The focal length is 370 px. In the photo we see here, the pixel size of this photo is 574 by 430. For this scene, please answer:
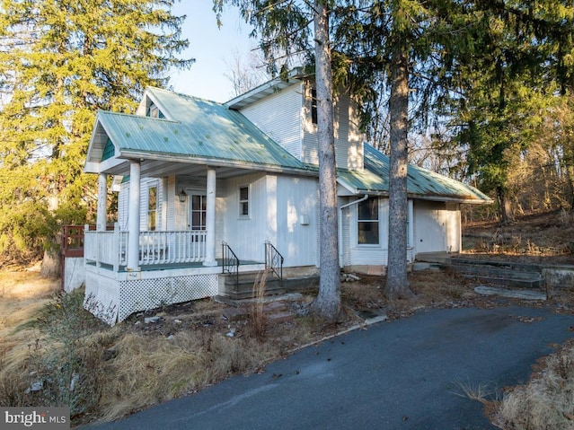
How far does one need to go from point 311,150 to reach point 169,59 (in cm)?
1208

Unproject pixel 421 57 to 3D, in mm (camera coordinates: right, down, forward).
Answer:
(3253, -3817, 8817)

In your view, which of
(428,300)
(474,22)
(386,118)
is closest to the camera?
(474,22)

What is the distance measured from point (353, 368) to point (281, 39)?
7305 mm

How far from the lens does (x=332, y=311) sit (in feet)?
24.9

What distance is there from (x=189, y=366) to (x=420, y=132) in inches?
415

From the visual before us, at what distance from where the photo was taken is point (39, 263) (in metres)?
21.4

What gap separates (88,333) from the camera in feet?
23.8

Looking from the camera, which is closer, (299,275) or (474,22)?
(474,22)

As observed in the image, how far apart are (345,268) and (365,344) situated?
6.30 m

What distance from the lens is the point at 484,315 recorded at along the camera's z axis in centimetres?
793

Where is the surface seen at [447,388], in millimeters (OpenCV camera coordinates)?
(2004, 2162, 4552)

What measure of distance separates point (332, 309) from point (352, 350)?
151 centimetres

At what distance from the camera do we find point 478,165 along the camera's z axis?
19.8 m

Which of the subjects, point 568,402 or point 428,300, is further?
point 428,300

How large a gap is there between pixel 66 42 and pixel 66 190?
7.01m

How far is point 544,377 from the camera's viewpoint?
447 centimetres

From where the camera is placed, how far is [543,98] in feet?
59.2

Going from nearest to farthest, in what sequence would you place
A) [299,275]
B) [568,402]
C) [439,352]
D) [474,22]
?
[568,402]
[439,352]
[474,22]
[299,275]

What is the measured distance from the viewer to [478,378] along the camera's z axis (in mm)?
4806

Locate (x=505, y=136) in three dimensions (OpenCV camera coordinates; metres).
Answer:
(11.32, -4.05, 18.94)

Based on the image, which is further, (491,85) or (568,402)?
(491,85)

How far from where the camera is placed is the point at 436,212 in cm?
1532
